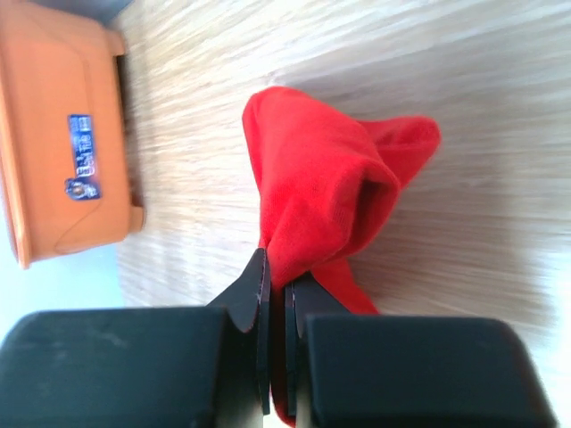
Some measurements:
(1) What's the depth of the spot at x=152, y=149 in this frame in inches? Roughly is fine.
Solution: 20 inches
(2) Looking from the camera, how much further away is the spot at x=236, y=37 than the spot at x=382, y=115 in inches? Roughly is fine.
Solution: 4 inches
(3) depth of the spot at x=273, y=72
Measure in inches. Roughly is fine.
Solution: 13 inches
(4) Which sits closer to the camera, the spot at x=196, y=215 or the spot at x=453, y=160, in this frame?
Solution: The spot at x=453, y=160
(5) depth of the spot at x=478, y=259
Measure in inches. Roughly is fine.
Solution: 9 inches
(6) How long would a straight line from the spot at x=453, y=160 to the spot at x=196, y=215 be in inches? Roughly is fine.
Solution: 13 inches
